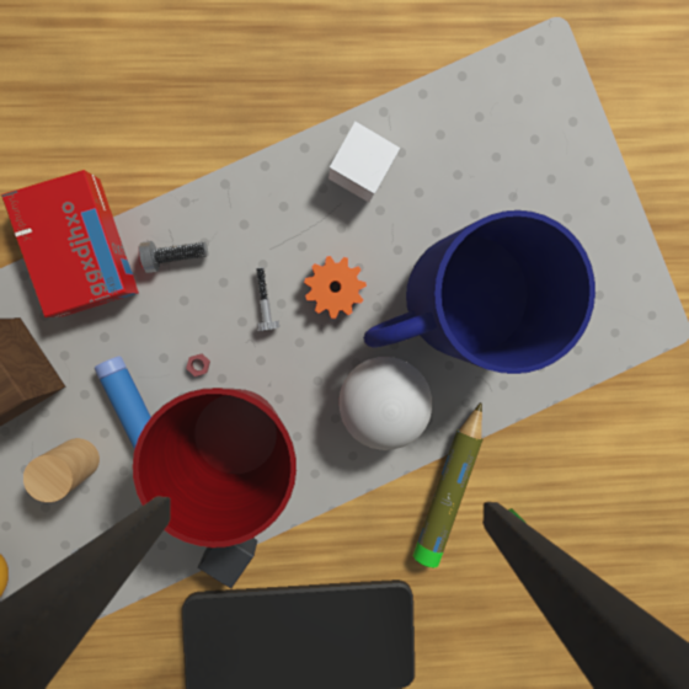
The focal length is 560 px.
the block @ x=228, y=561 distance from viewpoint:
345 mm
the ball @ x=385, y=402 depth value:
312 mm
3D dist the mug @ x=498, y=294 to the gear @ x=343, y=281:
104 mm
point x=639, y=566 distance to camera:
388 mm
Euclidean distance the cup @ x=217, y=465 to the nut @ x=192, y=368:
65 mm
